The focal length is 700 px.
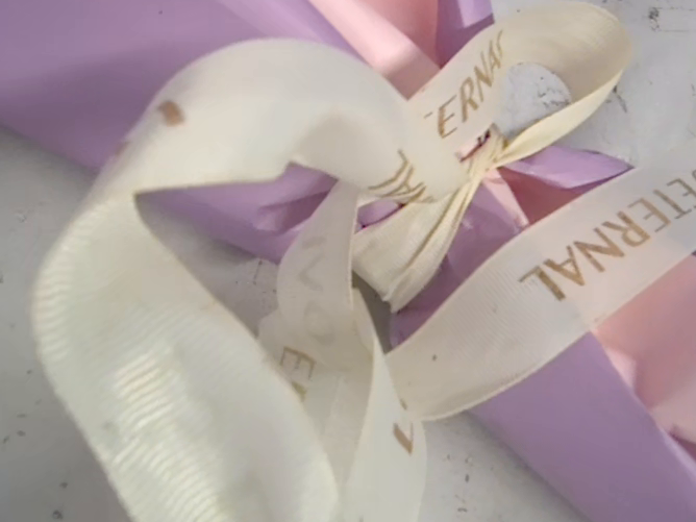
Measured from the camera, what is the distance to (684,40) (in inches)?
13.13

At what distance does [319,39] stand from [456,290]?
6.3cm

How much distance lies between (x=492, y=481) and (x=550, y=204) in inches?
3.12

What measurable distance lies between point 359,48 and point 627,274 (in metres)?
0.080

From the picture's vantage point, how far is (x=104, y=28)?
0.152m

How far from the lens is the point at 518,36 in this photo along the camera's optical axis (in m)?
0.193

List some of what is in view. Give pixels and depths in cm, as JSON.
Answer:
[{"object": "cream ribbon", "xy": [660, 208], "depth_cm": 17.7}]

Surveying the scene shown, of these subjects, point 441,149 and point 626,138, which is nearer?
point 441,149

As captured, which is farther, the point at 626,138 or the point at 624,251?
the point at 626,138

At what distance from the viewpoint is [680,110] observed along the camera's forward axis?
1.027ft

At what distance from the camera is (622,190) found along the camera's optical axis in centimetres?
17.5

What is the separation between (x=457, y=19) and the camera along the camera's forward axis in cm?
17.8

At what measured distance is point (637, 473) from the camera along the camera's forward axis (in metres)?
0.162

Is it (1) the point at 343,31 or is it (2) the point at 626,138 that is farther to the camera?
(2) the point at 626,138

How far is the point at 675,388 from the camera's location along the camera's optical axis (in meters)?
0.157

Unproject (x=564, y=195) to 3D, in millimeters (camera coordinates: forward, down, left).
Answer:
(187, -16, -55)

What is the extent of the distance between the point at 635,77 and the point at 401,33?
16.8 cm

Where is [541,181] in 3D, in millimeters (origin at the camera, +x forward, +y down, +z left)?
(186, -20, -49)
